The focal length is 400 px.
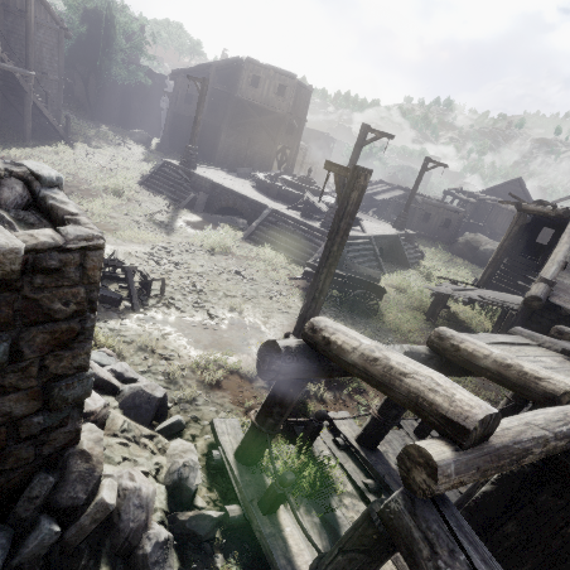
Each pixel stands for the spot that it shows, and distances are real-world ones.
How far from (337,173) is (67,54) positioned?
3883cm

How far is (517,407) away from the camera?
9.12m

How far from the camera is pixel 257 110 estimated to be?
37.6 meters

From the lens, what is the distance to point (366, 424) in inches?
283

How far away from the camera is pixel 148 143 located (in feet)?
121

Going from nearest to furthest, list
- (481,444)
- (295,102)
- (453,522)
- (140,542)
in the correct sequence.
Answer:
(453,522)
(481,444)
(140,542)
(295,102)

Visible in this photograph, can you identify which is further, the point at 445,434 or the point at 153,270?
the point at 153,270

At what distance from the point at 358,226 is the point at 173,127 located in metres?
26.3

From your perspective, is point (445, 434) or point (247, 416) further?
point (247, 416)

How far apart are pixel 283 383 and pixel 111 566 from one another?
109 inches

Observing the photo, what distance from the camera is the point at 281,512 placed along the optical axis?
209 inches

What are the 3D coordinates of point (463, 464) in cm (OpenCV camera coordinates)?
(138, 140, 309)

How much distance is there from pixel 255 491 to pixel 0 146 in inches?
906

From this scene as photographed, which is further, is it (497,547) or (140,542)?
(497,547)

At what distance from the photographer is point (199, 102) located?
22577 mm

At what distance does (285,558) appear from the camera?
4634mm

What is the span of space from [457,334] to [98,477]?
512 centimetres

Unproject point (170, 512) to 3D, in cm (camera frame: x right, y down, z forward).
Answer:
(-148, 295, 509)

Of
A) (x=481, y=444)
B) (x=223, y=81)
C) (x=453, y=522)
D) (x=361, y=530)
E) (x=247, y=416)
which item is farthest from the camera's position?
(x=223, y=81)

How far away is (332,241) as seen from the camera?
25.1 ft

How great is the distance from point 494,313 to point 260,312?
12805 millimetres

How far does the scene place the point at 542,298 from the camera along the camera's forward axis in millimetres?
13320

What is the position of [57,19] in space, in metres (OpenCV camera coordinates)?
(-14.28, -16.57, 25.88)
